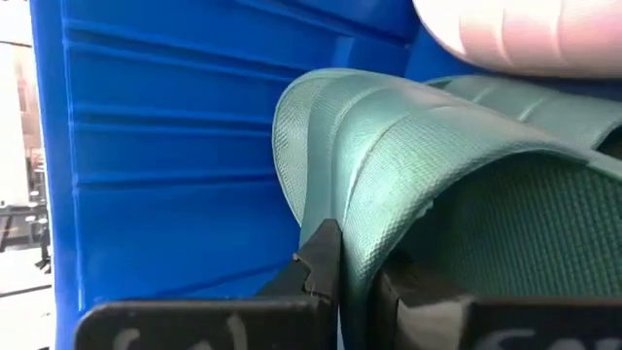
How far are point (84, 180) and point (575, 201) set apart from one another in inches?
7.27

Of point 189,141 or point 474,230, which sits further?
point 189,141

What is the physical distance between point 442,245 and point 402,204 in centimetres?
4.1

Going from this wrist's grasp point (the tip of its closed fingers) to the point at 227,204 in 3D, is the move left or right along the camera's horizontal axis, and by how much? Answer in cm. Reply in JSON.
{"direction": "left", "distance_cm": 6.1}

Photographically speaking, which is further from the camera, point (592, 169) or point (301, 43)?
point (301, 43)

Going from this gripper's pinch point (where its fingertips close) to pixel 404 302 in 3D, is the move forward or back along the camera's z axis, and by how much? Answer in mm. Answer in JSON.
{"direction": "back", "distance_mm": 54}

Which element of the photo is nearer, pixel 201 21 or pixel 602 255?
pixel 602 255

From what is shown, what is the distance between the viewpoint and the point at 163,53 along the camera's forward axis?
0.146 metres

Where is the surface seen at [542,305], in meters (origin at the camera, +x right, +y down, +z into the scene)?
(0.025, 0.014, 0.035)

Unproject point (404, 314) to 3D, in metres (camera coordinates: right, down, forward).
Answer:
(0.016, 0.024, 0.054)

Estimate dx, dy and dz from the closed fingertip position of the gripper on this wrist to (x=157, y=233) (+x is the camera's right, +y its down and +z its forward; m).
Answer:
(-0.092, 0.011, 0.056)

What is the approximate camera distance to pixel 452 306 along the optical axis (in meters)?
0.039

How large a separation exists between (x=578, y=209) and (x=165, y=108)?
167 millimetres

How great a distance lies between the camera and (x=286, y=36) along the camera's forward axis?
0.176 metres

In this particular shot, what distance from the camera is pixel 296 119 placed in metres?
0.162

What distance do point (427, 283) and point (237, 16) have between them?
0.499ft

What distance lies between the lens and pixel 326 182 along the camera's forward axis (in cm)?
12.4

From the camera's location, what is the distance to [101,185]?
146mm

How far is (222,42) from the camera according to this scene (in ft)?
0.522

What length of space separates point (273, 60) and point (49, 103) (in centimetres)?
10.6

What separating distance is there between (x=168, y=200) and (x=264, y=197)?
0.057m

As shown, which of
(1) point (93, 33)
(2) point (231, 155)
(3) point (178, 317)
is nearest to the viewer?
(3) point (178, 317)

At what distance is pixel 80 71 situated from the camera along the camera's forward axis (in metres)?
0.130

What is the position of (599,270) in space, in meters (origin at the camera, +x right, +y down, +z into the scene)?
(0.078, 0.026, 0.085)

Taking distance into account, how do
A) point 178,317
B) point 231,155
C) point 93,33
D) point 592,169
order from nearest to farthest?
point 178,317 < point 592,169 < point 93,33 < point 231,155

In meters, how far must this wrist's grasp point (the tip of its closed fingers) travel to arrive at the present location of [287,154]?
0.073

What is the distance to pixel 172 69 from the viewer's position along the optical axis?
15.1cm
